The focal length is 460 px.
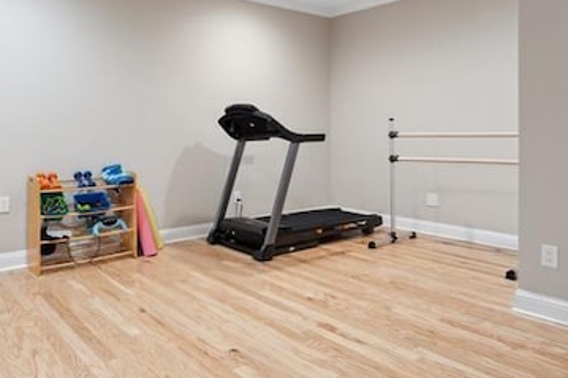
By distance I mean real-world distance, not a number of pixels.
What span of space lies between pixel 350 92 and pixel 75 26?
10.6ft

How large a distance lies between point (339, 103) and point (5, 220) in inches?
152

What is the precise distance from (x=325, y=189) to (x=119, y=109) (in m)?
2.83

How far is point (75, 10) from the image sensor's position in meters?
3.55

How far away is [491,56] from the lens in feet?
14.3

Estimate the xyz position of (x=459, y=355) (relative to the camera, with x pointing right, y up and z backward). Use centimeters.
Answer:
(80, -75, -235)

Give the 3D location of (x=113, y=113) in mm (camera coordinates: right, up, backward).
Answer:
(-1524, 677, -3878)

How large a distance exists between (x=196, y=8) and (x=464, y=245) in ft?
11.2

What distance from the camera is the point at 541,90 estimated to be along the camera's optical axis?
270cm

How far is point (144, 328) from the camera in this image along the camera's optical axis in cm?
248

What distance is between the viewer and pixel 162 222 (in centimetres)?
431

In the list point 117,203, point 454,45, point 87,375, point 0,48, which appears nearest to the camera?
point 87,375

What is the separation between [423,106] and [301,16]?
177cm

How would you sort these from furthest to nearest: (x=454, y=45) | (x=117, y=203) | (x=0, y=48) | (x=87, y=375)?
(x=454, y=45) → (x=117, y=203) → (x=0, y=48) → (x=87, y=375)

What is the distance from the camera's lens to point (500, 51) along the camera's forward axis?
4.29 m

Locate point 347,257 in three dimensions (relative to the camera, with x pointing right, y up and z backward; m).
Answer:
(0.51, -0.55, -4.04)

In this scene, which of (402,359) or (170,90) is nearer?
(402,359)

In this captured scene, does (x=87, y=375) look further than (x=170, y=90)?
No

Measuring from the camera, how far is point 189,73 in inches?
172

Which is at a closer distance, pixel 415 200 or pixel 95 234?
pixel 95 234

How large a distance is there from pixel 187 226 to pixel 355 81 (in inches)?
103

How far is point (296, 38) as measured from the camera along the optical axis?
5.29 metres

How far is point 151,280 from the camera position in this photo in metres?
3.26
